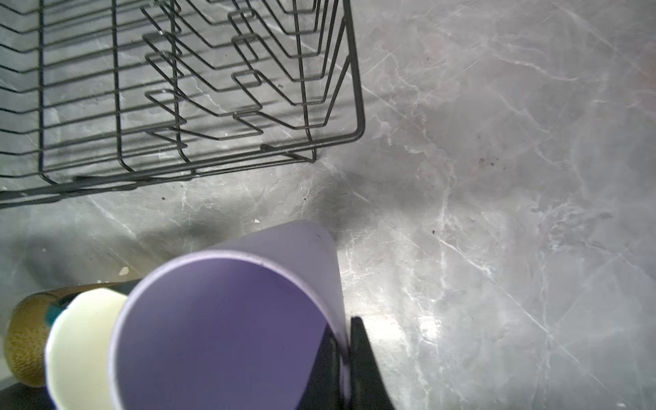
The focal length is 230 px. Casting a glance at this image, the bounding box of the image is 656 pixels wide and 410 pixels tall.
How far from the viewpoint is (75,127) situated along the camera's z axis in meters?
0.300

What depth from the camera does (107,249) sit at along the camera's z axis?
282 millimetres

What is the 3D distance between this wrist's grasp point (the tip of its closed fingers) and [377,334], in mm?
172

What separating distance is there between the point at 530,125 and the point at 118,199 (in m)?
0.483

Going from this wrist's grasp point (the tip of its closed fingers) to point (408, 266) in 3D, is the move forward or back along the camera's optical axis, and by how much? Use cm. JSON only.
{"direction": "forward", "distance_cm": 14.8}

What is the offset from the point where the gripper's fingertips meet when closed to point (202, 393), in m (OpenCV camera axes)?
(-0.057, 0.025, 0.000)

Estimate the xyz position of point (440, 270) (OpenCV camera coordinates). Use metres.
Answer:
(0.100, 0.070, 0.238)

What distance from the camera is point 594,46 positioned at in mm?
238

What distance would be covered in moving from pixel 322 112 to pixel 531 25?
24.1 centimetres

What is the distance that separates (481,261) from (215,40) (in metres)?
0.393

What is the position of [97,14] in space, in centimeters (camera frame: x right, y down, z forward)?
(-33.2, -23.0, 31.0)

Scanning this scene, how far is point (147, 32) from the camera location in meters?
0.300

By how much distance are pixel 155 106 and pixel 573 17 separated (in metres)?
0.486

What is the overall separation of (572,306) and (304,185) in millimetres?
291

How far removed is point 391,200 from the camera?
0.249 metres

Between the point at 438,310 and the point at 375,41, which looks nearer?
the point at 438,310

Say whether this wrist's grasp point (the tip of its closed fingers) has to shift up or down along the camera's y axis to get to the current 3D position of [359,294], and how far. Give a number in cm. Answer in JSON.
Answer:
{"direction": "down", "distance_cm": 4.6}

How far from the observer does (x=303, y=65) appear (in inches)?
10.76

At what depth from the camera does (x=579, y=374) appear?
0.711 ft

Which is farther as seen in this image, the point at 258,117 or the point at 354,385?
the point at 258,117

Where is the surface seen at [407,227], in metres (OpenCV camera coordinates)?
(0.069, 0.029, 0.245)

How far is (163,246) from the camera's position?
27.5 cm

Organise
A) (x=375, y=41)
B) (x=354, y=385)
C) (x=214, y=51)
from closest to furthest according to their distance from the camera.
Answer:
1. (x=354, y=385)
2. (x=375, y=41)
3. (x=214, y=51)

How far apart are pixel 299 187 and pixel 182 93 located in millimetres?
174

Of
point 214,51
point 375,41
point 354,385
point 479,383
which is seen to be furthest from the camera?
point 214,51

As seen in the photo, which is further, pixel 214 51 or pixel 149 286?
pixel 214 51

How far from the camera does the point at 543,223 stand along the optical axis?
23.1 cm
